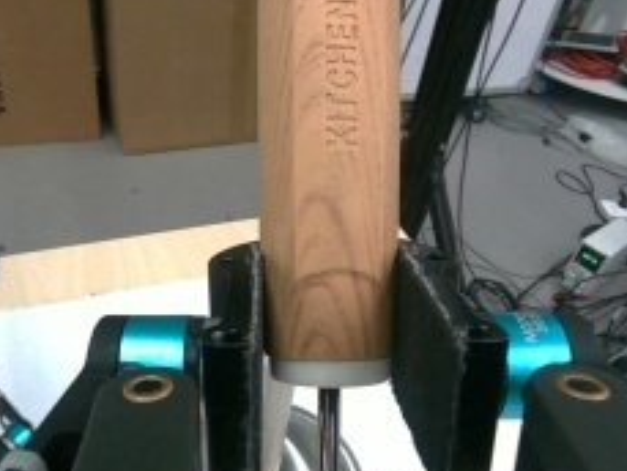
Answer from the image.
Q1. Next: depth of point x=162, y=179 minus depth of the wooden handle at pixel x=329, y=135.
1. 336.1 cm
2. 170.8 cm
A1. 2

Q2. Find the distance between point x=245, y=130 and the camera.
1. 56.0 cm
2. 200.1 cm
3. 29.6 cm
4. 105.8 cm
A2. 2

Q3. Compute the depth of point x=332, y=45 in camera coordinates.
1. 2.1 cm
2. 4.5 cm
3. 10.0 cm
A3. 3

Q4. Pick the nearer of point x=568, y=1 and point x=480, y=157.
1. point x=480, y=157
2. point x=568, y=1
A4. 1

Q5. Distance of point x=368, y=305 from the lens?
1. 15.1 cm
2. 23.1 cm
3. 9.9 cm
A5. 3

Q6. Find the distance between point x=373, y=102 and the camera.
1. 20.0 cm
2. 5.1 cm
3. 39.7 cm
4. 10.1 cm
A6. 4

